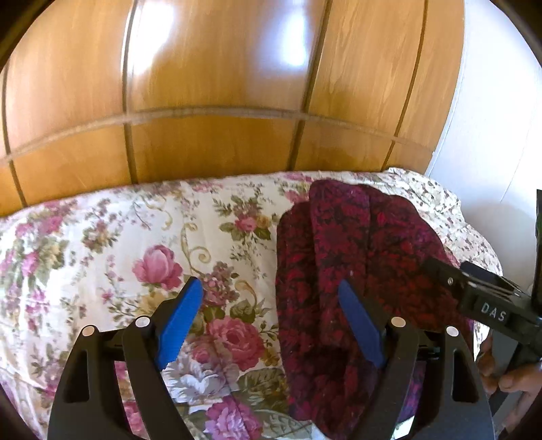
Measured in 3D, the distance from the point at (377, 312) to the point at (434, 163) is 1100 mm.
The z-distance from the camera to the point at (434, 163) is 775 mm.
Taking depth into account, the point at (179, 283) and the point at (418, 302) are 242 mm apart.
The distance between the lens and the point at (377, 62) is 389 mm.
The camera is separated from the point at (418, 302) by 121 mm.
